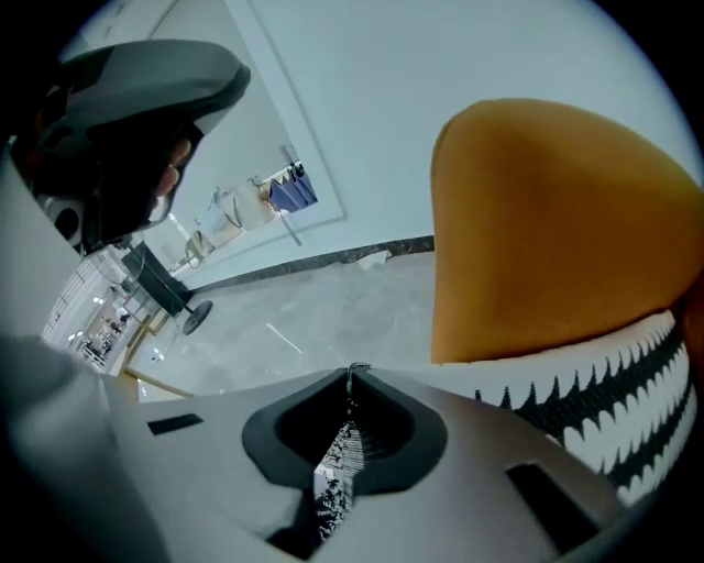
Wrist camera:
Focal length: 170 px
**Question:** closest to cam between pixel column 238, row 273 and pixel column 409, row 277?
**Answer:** pixel column 409, row 277

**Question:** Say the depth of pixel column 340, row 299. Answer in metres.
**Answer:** 0.782 m

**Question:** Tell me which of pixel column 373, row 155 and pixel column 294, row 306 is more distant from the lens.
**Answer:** pixel column 294, row 306

